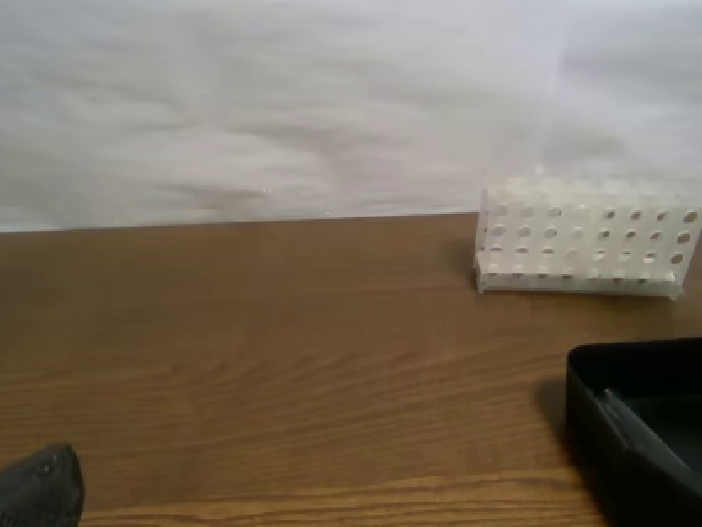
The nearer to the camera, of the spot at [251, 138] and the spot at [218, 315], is the spot at [218, 315].
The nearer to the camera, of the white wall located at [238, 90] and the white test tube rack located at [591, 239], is the white test tube rack.
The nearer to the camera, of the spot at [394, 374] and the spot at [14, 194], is the spot at [394, 374].
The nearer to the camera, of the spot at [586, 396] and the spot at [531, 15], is the spot at [586, 396].
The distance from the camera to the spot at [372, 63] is 56.7cm.
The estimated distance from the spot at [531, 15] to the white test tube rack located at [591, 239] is 24.6cm.
